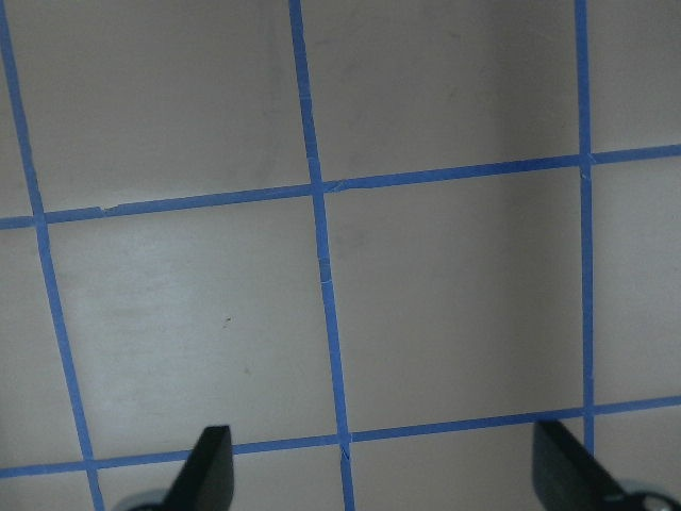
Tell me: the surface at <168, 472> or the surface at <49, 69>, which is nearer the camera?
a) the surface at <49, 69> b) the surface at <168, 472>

a

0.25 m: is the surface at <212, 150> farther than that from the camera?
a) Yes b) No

a

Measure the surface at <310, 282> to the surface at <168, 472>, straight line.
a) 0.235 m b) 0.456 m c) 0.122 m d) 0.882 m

a

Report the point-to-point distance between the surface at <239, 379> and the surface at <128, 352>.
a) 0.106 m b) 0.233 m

a

